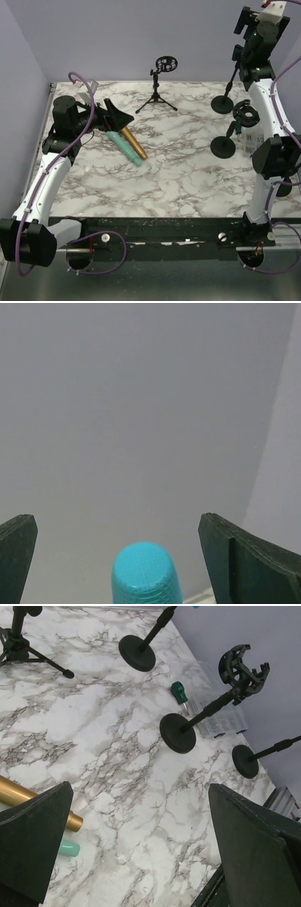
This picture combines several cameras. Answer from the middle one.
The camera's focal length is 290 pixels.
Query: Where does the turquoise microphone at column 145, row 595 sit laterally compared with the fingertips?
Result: Probably 1.5 cm right.
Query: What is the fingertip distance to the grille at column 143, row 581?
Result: 3.9 cm, roughly.
